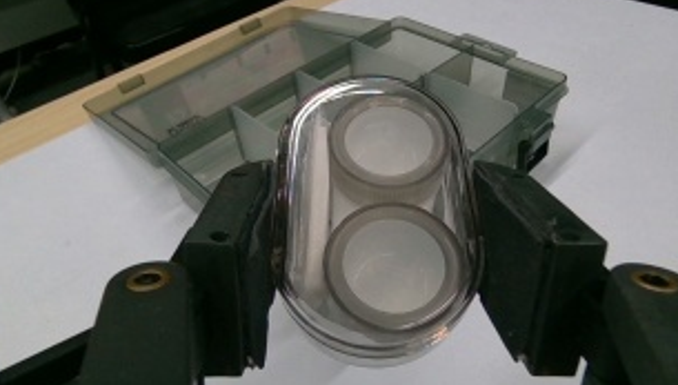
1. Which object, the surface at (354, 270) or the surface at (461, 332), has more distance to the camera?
surface at (461, 332)
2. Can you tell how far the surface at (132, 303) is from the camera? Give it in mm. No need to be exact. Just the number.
64
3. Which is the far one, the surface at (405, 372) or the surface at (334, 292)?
surface at (405, 372)
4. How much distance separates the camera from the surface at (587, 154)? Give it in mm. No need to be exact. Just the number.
286
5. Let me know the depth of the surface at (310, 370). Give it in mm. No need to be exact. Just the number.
201
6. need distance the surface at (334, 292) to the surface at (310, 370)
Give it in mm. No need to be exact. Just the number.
134
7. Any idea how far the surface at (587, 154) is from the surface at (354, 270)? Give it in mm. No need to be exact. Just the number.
252
